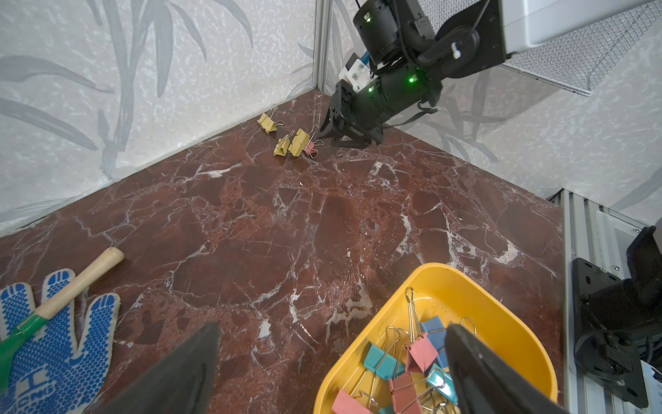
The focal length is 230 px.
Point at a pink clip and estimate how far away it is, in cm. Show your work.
Location: (421, 351)
Edge pixels: (405, 365), (432, 345)
Span in pixels = √((432 − 405)² + (365 − 345)²) = 34 px
Actual span ≈ 3.9 cm
Distance = focal length × actual span / span in pixels = 230 × 3.9 / 34 = 26.4 cm
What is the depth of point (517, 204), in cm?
50.2
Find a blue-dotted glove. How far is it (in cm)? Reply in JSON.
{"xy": [58, 371], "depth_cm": 23.7}
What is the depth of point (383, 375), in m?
0.265
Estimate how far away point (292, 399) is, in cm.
25.2
